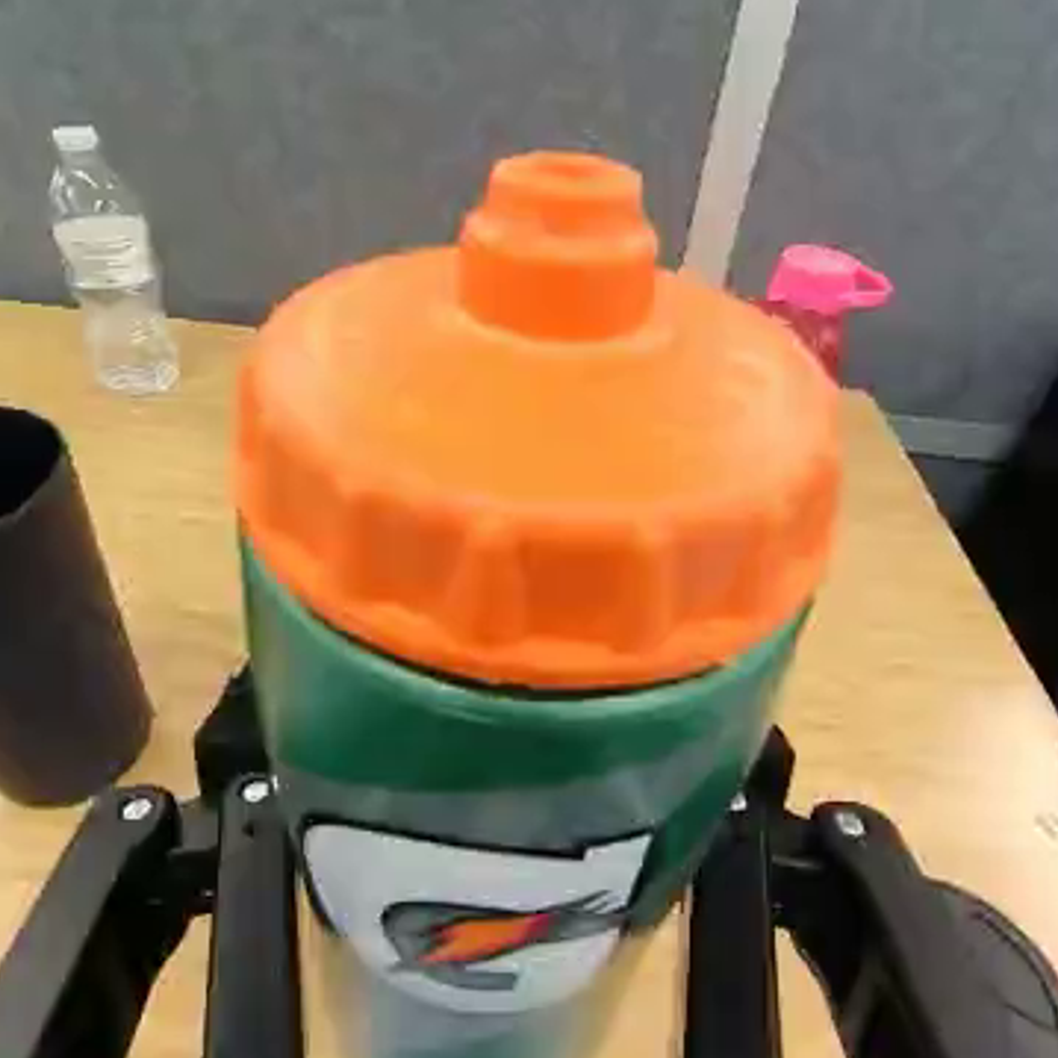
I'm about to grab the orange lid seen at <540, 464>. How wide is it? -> 5 centimeters
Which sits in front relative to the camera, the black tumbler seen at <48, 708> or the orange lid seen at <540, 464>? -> the orange lid
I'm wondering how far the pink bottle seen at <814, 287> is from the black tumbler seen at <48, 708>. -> 46 centimeters
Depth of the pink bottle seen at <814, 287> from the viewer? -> 43 centimeters
